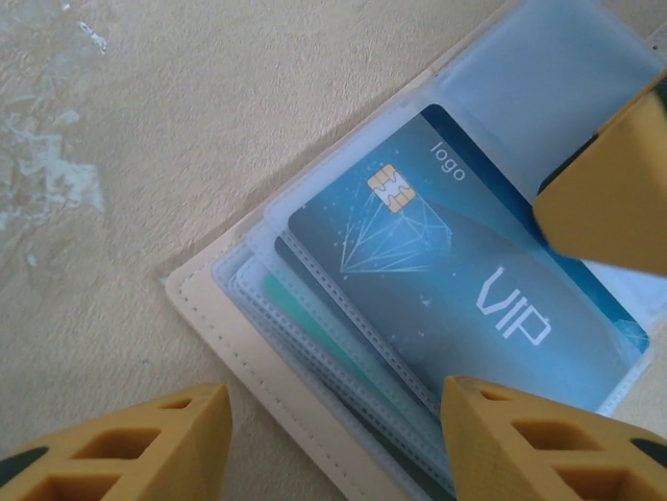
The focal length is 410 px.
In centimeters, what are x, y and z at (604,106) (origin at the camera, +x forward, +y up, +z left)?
(12.1, 4.2, -8.3)

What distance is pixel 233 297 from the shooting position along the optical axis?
104 mm

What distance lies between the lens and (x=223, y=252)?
0.11 meters

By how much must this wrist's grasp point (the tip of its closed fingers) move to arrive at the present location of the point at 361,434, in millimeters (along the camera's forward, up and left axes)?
(6, -12, -7)

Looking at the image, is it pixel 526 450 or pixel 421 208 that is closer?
pixel 526 450

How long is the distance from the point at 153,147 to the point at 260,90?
3.5 cm

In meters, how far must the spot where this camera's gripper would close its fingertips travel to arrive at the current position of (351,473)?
0.02

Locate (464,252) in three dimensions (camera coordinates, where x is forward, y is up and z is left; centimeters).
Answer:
(10.3, -0.1, -3.4)

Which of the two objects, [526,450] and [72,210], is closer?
[526,450]

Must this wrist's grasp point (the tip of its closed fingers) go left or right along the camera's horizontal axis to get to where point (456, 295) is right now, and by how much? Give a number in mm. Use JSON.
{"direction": "right", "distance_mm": 31}

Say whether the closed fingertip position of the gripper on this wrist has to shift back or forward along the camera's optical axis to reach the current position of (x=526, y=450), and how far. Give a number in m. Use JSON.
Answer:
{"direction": "back", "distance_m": 0.033}

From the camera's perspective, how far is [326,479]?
0.333ft

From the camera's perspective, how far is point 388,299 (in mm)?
100

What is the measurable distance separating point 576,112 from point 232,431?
0.13m

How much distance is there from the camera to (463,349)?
0.328ft

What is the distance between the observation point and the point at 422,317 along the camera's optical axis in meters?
0.10

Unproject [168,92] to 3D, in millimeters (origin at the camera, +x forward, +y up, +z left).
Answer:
(116, 44, 46)

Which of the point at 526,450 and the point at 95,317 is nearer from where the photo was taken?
the point at 526,450

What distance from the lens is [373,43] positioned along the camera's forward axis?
12.7cm

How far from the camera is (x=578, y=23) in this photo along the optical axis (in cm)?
12.6

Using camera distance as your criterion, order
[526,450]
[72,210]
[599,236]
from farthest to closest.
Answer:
1. [72,210]
2. [599,236]
3. [526,450]

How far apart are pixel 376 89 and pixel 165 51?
64 mm

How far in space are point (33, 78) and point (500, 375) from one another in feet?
0.48

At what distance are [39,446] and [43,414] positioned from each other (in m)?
0.04

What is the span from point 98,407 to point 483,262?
10.2 cm

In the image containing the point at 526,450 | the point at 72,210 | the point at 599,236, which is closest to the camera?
the point at 526,450

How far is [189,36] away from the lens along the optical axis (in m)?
0.12
